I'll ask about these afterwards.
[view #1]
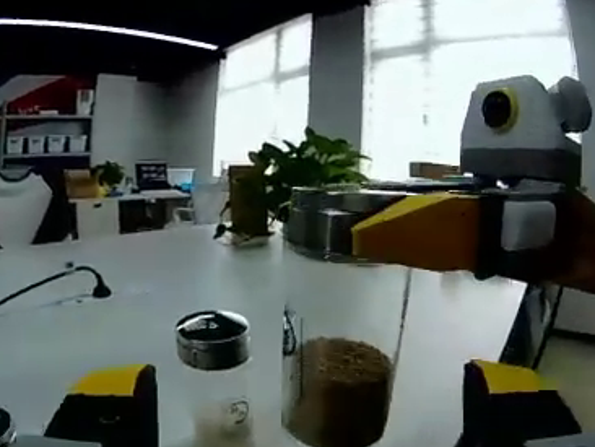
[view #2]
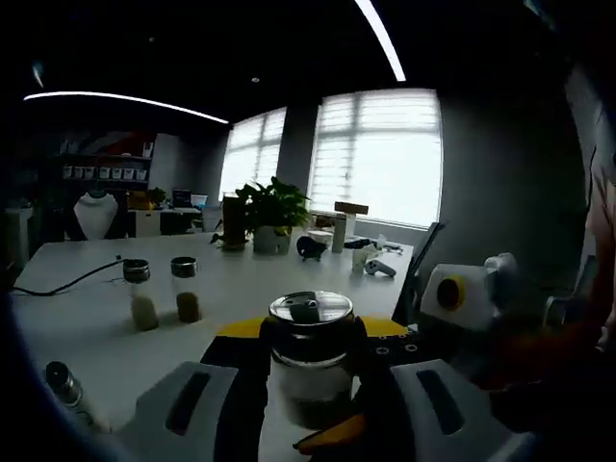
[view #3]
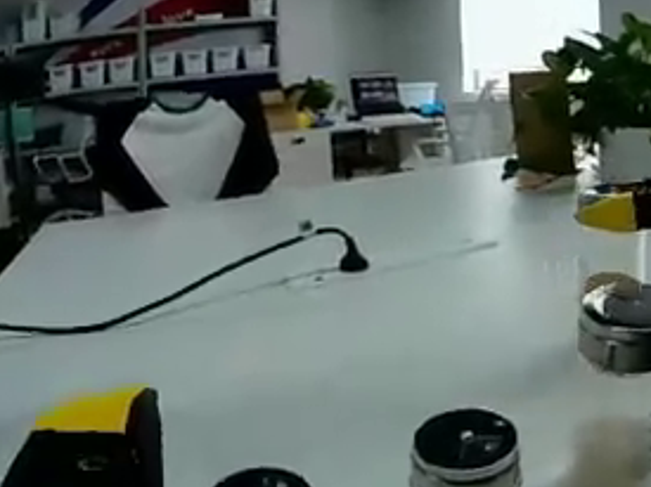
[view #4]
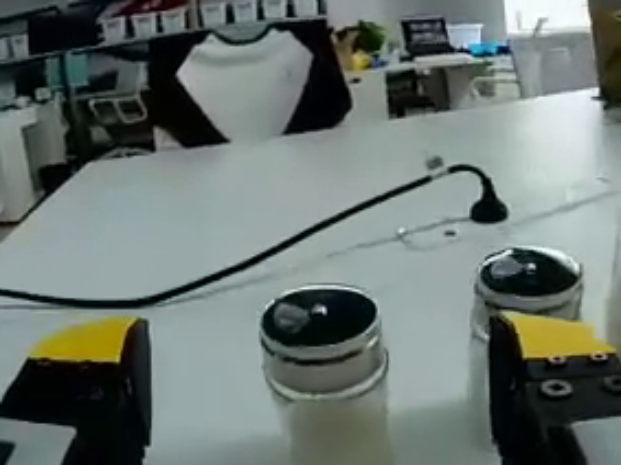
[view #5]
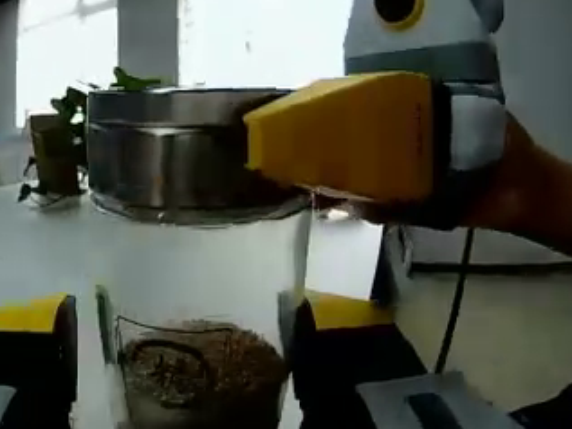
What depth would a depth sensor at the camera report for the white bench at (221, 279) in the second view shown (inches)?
Approx. 21.7 inches.
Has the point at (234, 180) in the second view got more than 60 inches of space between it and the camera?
Yes.
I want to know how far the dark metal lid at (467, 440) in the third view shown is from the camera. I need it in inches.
Approx. 7.2 inches.
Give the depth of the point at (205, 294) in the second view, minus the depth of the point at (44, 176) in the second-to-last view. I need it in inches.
-105.7 inches.
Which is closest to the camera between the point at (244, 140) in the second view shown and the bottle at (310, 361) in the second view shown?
The bottle at (310, 361) in the second view shown.
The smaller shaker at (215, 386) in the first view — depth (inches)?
Approx. 8.2 inches.
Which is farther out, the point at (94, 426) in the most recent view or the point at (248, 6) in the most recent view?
The point at (248, 6) in the most recent view.
